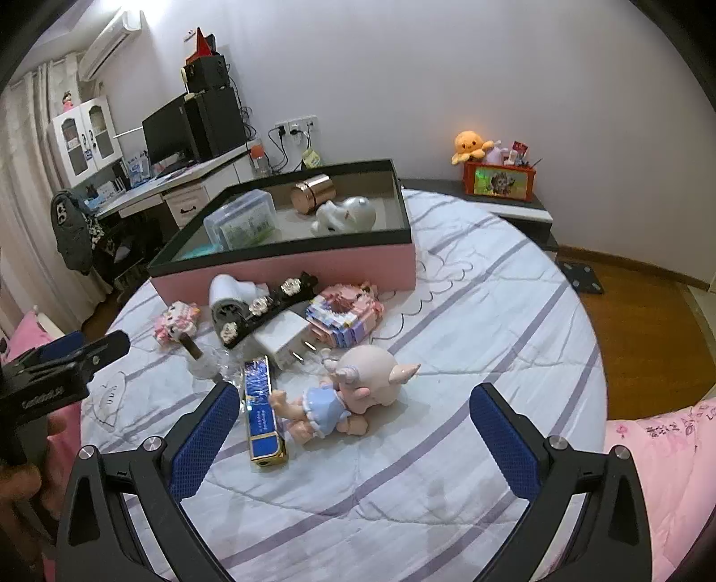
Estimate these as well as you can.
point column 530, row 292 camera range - 212 mm
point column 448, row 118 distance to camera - 1041 mm
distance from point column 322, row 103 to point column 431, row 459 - 1505 mm
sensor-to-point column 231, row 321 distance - 209 mm
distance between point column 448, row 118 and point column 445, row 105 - 72 mm
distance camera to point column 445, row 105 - 998 mm
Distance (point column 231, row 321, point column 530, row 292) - 260 mm
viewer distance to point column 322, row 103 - 1119 mm
